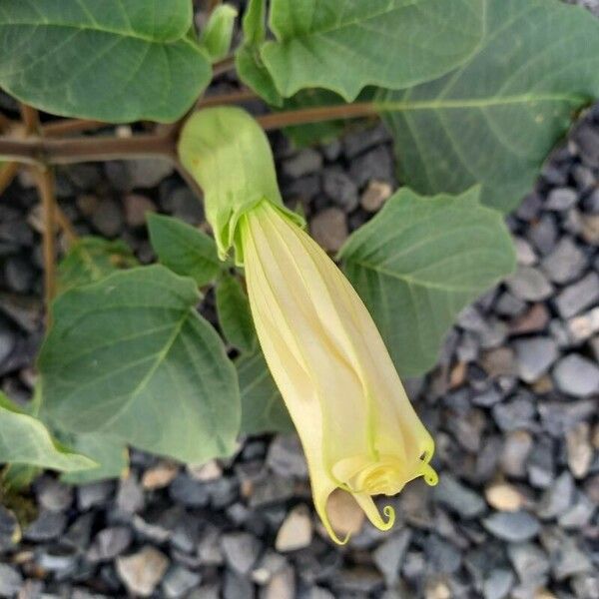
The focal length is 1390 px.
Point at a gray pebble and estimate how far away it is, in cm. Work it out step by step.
Location: (512, 526)
Edges: (482, 523), (539, 528)
Size in the image = sqrt((539 - 482)^2 + (528 - 523)^2) = 57 px
Physical size ≈ 2.1 cm
Distance = focal length * physical size / size in the image = 1390 * 2.1 / 57 = 51.2 cm
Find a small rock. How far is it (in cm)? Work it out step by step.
Location: (579, 449)
Edges: (579, 422), (579, 477)
Size in the image = 477 - 422 = 55 px
Physical size ≈ 2.0 cm
Distance = focal length * physical size / size in the image = 1390 * 2.0 / 55 = 50.5 cm
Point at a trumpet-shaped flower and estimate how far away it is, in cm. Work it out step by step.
Location: (328, 367)
Edges: (257, 203), (391, 523)
Size in the image = sqrt((391 - 257)^2 + (523 - 203)^2) = 347 px
Physical size ≈ 8.3 cm
Distance = focal length * physical size / size in the image = 1390 * 8.3 / 347 = 33.2 cm
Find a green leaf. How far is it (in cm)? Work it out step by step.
Location: (140, 365)
Edges: (56, 301), (234, 437)
Size in the image = sqrt((234 - 56)^2 + (437 - 301)^2) = 224 px
Physical size ≈ 6.5 cm
Distance = focal length * physical size / size in the image = 1390 * 6.5 / 224 = 40.3 cm
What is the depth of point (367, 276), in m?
0.414
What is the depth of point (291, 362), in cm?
33.8
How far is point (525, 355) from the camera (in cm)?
51.1
